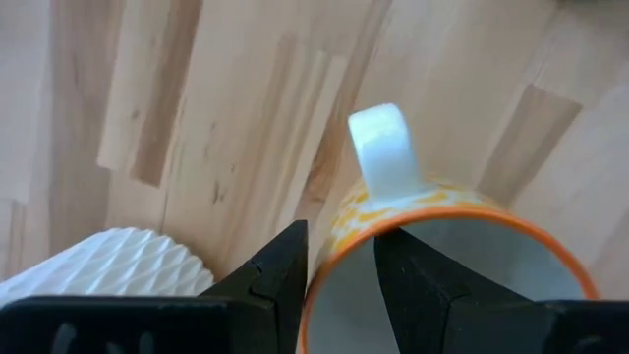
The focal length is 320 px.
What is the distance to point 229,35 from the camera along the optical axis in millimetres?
178

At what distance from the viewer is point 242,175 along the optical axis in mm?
197

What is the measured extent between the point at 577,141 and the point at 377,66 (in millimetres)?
117

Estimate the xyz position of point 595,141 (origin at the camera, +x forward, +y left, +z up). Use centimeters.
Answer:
(17.2, -15.2, 2.1)

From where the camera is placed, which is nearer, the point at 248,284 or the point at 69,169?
the point at 248,284

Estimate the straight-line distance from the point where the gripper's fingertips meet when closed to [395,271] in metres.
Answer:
0.028

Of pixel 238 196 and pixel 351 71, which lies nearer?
pixel 351 71

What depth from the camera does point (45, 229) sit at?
0.726ft

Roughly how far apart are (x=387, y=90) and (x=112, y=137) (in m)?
0.171

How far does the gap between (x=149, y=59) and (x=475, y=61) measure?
0.601 feet

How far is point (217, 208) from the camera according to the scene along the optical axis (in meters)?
0.204

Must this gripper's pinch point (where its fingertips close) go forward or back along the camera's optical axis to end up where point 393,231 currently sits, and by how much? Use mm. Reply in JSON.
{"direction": "back", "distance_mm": 17}

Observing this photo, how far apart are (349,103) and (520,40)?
94 mm

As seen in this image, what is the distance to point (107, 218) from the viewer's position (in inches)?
8.43

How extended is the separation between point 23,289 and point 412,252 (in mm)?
168

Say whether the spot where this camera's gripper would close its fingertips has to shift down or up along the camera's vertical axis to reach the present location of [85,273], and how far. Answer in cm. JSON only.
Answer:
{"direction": "down", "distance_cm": 2.7}

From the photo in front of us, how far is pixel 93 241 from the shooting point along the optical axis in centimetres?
18.8

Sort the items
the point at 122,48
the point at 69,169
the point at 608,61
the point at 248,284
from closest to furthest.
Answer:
the point at 248,284
the point at 608,61
the point at 122,48
the point at 69,169

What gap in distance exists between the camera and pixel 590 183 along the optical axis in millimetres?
178

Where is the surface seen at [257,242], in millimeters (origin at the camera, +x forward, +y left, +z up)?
(207, 39, -41)

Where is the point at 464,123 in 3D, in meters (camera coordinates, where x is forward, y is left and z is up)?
(0.177, -0.082, 0.031)

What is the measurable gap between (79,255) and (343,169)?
15.3cm

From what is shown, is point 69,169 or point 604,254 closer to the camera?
point 604,254

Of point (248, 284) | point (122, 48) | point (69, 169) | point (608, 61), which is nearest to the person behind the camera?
point (248, 284)

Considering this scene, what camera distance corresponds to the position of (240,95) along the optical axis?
0.607ft

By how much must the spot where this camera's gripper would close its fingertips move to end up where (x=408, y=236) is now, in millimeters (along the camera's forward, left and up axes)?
(-20, -16, 3)

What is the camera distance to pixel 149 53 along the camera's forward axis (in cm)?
18.4
